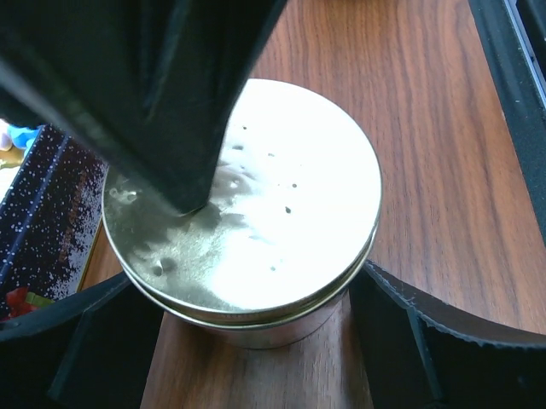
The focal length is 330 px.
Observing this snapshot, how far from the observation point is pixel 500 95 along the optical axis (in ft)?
0.723

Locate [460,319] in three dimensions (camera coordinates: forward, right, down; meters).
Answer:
(0.079, 0.044, 0.027)

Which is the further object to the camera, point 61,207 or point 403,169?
point 403,169

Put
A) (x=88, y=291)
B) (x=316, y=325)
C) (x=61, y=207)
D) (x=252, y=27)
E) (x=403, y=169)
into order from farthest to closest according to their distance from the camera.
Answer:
(x=403, y=169), (x=61, y=207), (x=316, y=325), (x=88, y=291), (x=252, y=27)

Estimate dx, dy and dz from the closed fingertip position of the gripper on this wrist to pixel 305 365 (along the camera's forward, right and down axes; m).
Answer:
(-0.013, 0.019, 0.040)

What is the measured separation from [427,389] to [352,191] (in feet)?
0.169

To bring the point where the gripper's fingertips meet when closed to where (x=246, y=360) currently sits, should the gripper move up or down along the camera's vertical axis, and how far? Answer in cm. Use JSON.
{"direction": "down", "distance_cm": 4.0}

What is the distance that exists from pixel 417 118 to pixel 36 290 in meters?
0.212

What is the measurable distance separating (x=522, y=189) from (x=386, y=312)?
0.383ft

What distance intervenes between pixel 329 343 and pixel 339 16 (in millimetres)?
240

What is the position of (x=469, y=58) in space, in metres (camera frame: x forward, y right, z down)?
(0.217, 0.126, -0.098)

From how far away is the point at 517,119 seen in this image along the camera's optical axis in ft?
0.680

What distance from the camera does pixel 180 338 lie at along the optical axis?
147 mm

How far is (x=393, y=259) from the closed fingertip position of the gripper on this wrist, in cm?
6.2

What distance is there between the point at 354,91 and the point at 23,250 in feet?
0.641

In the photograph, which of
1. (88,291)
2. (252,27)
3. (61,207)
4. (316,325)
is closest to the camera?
(252,27)

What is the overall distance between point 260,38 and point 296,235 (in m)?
0.047

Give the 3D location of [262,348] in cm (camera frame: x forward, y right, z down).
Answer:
(13.4, -0.7, 5.7)

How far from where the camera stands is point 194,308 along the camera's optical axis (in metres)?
0.080

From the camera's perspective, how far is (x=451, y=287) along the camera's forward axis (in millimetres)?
145

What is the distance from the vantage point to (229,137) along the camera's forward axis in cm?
10.6

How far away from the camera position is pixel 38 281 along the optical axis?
13.9 cm

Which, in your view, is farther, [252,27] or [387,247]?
[387,247]

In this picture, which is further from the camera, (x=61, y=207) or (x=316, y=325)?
(x=61, y=207)

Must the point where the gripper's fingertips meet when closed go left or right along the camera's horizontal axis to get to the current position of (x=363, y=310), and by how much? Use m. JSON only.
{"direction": "right", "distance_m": 0.040}

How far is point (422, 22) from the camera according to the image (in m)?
0.242

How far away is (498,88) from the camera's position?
0.733 ft
